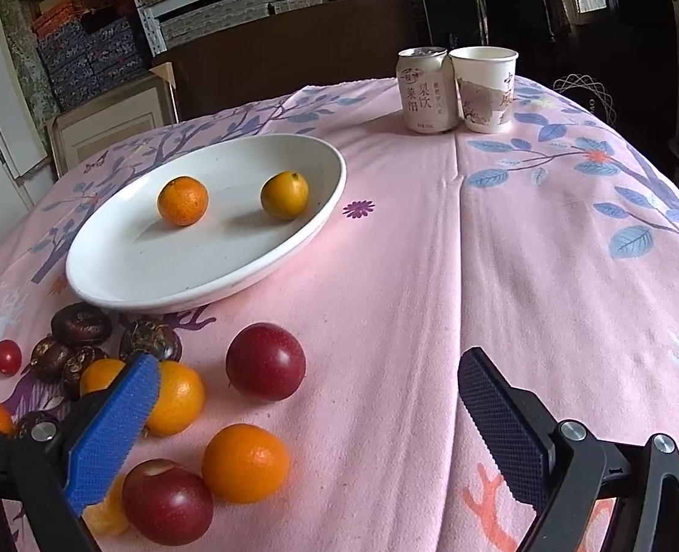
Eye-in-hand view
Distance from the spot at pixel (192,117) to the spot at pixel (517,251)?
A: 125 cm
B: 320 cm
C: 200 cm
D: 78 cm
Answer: A: 125 cm
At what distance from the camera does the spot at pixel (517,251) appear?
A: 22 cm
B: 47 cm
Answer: A: 22 cm
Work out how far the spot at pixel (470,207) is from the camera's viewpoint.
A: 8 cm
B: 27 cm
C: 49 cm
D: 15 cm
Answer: B: 27 cm
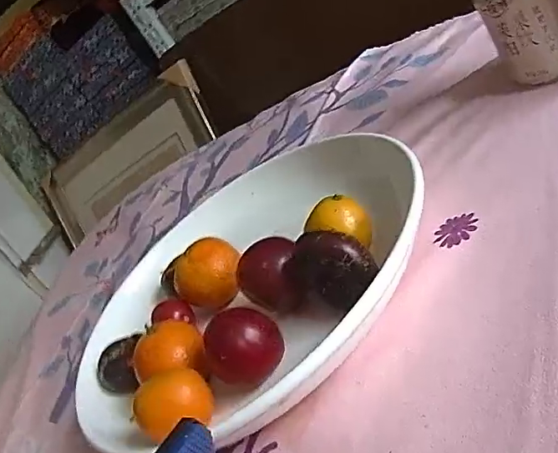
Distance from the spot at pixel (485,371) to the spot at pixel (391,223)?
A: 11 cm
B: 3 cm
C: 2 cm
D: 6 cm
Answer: A: 11 cm
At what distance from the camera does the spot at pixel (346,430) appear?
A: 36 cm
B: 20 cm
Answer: B: 20 cm
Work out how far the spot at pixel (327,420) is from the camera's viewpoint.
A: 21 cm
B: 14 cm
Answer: A: 21 cm
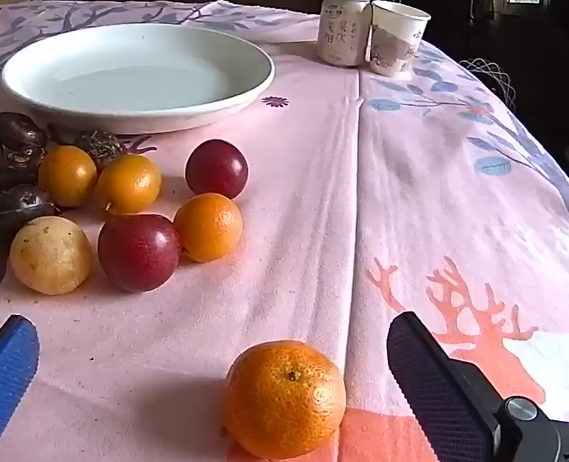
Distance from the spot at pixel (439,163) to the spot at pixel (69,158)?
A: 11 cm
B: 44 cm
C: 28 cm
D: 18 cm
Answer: C: 28 cm
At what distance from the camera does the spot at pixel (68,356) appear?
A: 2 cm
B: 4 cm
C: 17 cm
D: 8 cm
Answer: C: 17 cm
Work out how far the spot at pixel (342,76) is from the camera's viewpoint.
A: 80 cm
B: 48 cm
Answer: B: 48 cm
